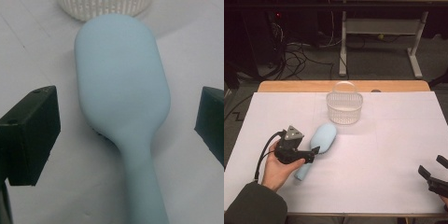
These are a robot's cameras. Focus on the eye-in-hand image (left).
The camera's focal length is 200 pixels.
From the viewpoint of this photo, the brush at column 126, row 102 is 14.8 cm away.
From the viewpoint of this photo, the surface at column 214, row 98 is 9.3 cm away.
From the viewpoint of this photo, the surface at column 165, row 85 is 15.9 cm away.
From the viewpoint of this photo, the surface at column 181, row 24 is 24.6 cm away.
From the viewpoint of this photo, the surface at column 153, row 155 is 16.6 cm away.
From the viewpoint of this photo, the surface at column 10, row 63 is 21.0 cm away.
